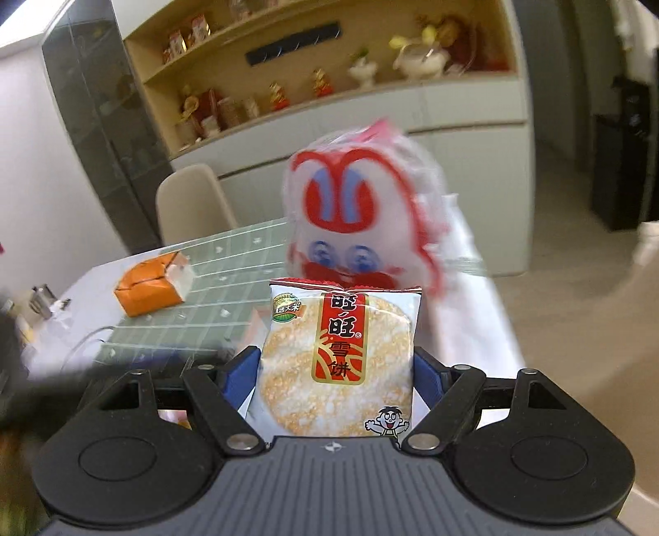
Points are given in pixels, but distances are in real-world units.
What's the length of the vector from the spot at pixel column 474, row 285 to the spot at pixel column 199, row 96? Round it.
165 cm
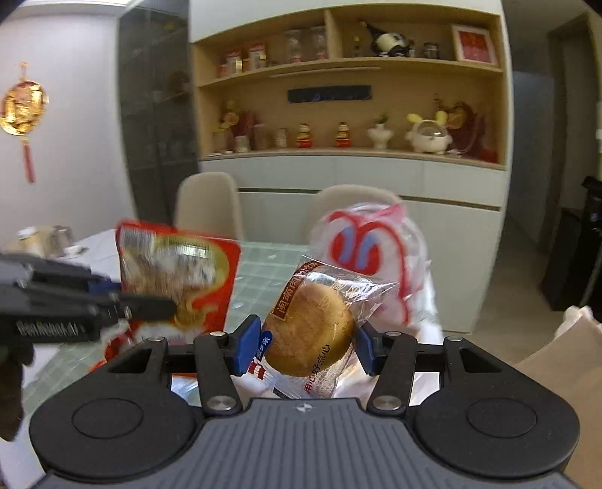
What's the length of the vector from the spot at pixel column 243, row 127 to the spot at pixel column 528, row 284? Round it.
245 cm
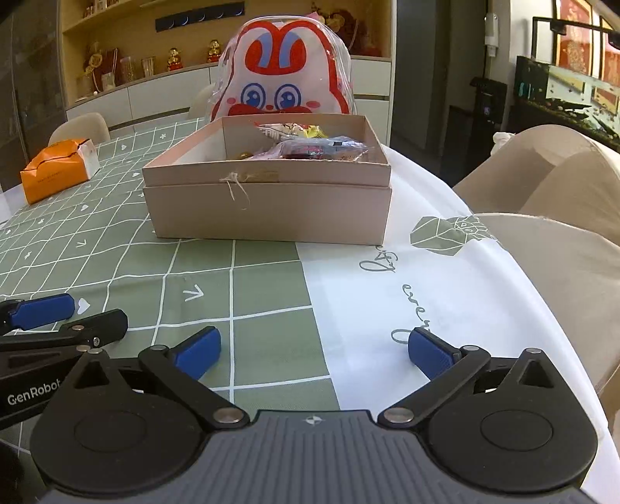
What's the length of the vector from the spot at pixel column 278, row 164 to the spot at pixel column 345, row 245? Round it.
8 cm
